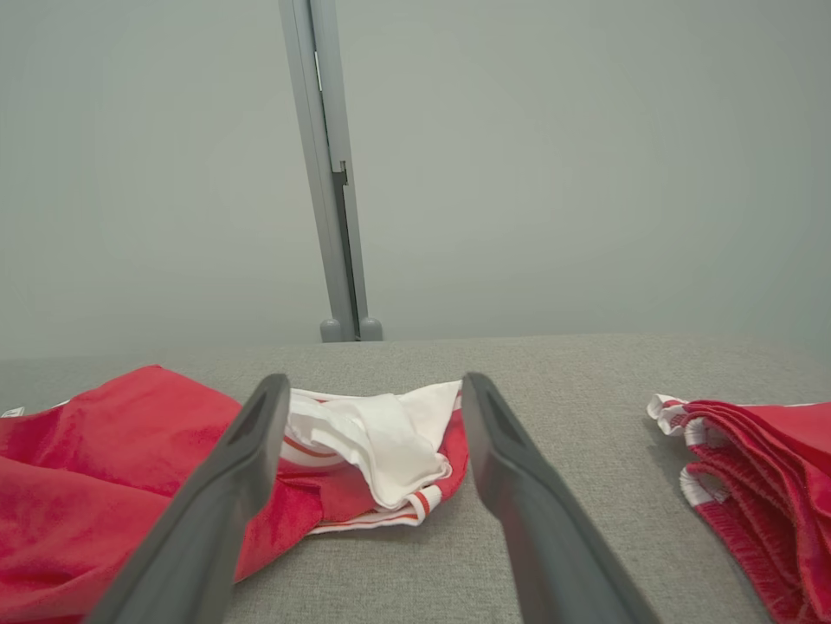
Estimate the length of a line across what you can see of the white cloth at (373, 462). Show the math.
Real size ≈ 5.7 cm
Opposite edges: (370, 397), (375, 501)
Apparent size = √((375 - 370)² + (501 - 397)²) = 104 px
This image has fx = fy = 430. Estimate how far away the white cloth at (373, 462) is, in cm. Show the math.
Distance from the camera = focal length · real size / apparent size = 430 · 5.7 / 104 = 23.6 cm
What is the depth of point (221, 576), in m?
0.065
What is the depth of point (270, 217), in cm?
70.1
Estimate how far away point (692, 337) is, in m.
0.405
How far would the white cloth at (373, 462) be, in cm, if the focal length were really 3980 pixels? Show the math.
Distance from the camera = focal length · real size / apparent size = 3980 · 5.7 / 104 = 218.1 cm
